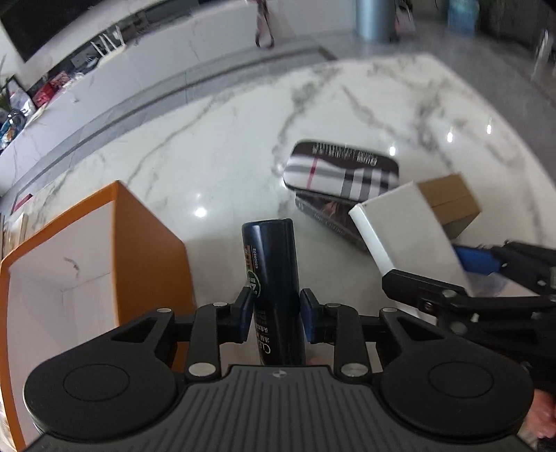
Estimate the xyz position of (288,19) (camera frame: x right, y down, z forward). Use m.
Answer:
(0.055, -1.251, 1.145)

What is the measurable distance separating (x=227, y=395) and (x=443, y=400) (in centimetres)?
5.1

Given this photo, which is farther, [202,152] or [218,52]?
[218,52]

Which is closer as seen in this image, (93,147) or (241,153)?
(241,153)

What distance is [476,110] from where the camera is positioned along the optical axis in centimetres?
30.1

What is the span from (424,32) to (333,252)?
6.889 feet

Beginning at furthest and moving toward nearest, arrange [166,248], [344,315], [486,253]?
[166,248], [486,253], [344,315]

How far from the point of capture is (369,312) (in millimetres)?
207

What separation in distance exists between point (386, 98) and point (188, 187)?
12.10 inches

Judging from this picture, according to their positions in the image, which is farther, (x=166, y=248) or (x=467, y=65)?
(x=467, y=65)

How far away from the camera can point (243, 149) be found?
1.022 ft

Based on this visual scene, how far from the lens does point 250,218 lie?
265mm

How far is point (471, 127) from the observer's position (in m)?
0.28

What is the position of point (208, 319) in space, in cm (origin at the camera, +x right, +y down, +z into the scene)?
(-2.6, 3.2, 8.7)

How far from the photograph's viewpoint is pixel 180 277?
0.21 m

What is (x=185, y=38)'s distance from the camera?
107.9 centimetres

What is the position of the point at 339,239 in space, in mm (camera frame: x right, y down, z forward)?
(57, 8, 241)

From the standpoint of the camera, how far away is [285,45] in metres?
1.24

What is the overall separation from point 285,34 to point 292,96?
1.33 m

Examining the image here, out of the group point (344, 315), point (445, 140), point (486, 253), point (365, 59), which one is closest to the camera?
point (344, 315)

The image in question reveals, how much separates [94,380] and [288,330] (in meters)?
0.10

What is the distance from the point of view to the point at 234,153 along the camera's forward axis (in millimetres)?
311

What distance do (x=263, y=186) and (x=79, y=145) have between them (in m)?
1.56
